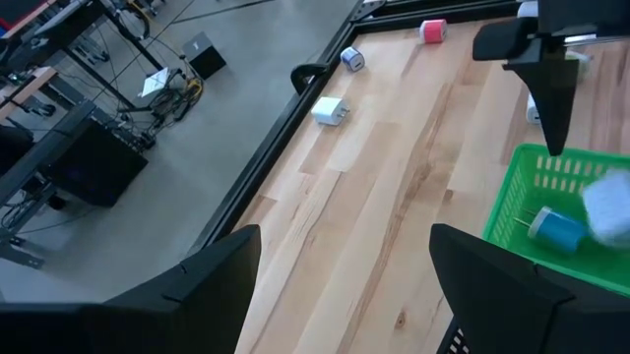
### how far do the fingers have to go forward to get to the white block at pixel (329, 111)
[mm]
About 412mm

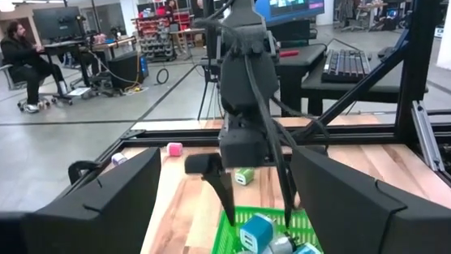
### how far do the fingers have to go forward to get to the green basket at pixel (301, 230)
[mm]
About 204mm

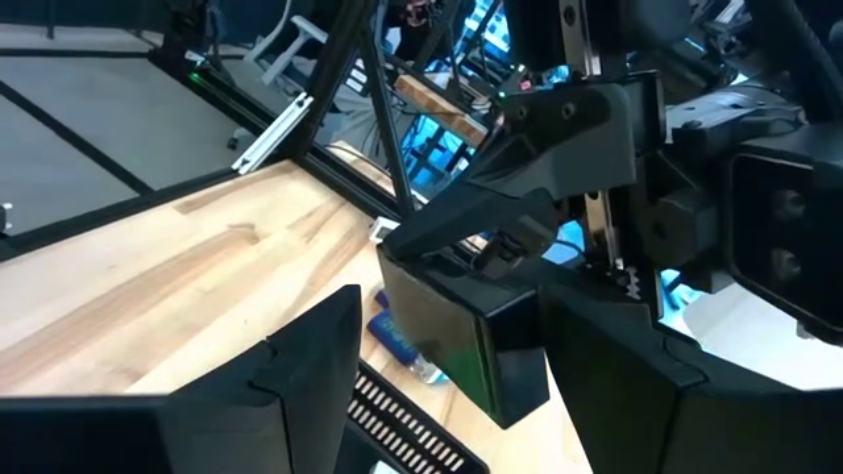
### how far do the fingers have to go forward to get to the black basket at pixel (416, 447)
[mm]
About 175mm

